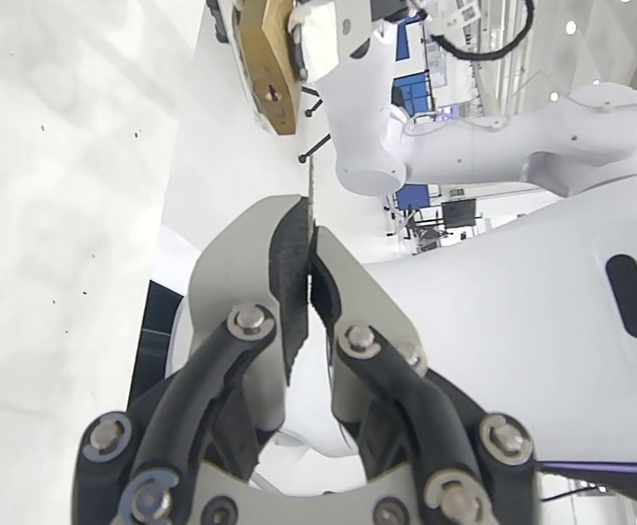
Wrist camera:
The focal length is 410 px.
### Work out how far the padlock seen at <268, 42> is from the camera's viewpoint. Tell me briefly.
Roughly 10.8 centimetres from the viewpoint.

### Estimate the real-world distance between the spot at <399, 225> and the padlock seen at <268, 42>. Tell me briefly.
approx 509.3 centimetres

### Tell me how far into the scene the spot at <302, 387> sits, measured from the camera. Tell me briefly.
The spot at <302, 387> sits about 40.8 centimetres away.

